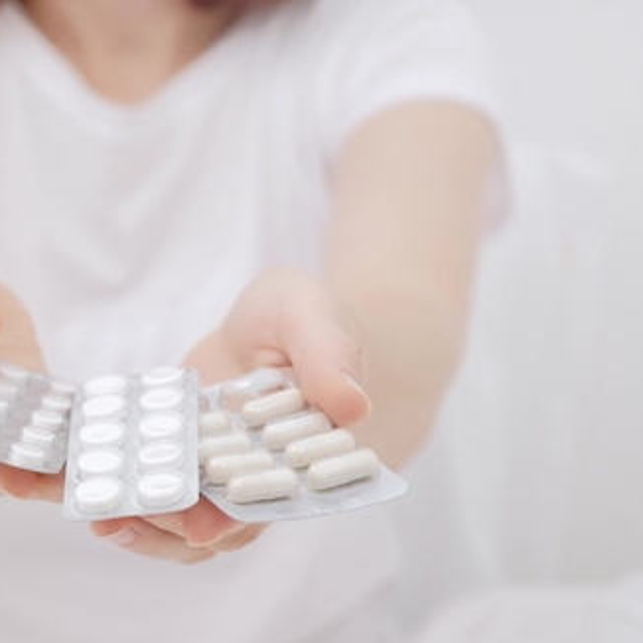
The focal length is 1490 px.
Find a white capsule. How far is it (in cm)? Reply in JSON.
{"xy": [263, 486], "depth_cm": 43.4}
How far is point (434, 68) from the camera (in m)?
0.654
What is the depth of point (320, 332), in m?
0.458
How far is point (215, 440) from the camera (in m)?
0.479
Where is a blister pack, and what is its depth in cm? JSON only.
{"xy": [283, 454], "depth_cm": 46.5}
